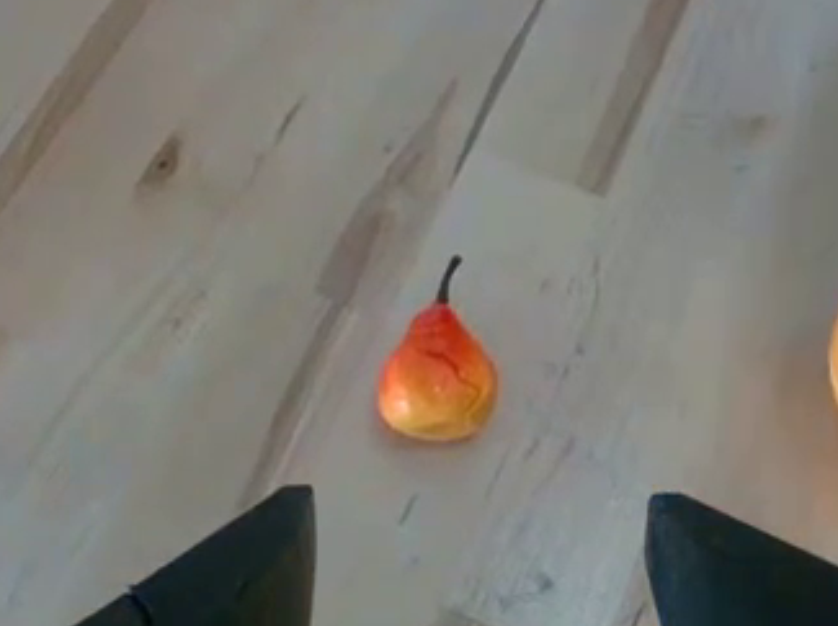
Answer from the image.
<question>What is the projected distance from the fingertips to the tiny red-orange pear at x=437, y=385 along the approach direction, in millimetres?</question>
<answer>roughly 97 mm</answer>
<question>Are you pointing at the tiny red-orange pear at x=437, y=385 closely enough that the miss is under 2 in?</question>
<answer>yes</answer>
